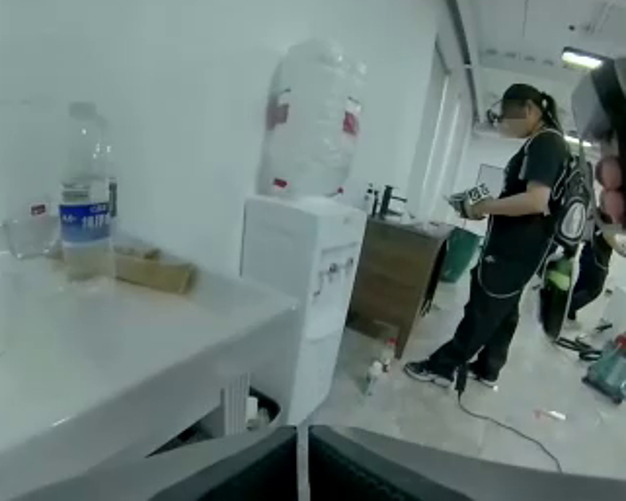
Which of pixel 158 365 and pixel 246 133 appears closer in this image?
pixel 158 365

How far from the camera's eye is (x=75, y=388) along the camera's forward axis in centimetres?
14.6

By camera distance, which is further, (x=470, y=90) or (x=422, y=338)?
(x=470, y=90)

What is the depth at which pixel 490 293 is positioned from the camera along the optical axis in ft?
3.742

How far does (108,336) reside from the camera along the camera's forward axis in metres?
0.243

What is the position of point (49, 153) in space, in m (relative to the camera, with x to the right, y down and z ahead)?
(-0.479, -0.193, 0.425)

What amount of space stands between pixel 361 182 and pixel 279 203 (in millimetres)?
869

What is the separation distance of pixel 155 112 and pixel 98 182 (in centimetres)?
38.2

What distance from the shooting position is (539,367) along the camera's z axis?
166.1 centimetres

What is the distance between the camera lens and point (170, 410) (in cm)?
19.5

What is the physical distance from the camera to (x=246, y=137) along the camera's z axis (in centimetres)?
83.5

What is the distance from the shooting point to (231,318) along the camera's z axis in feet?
0.910

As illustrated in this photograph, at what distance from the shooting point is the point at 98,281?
12.60 inches

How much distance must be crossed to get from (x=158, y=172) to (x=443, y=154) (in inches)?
149.79

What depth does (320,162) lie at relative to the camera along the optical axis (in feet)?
2.734

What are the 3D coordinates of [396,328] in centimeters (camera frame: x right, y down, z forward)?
(46.3, 42.4, 154.3)

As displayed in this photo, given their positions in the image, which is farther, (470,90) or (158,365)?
(470,90)

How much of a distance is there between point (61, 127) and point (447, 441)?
5.146ft

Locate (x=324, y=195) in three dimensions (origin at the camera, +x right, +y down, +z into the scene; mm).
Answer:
(36, -170, 911)

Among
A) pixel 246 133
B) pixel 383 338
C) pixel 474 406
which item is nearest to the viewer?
pixel 246 133

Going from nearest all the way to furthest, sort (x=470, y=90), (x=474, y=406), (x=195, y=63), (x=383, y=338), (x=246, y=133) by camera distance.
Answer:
1. (x=195, y=63)
2. (x=246, y=133)
3. (x=474, y=406)
4. (x=383, y=338)
5. (x=470, y=90)

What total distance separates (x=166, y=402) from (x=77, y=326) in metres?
0.146

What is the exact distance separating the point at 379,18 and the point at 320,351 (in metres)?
1.584
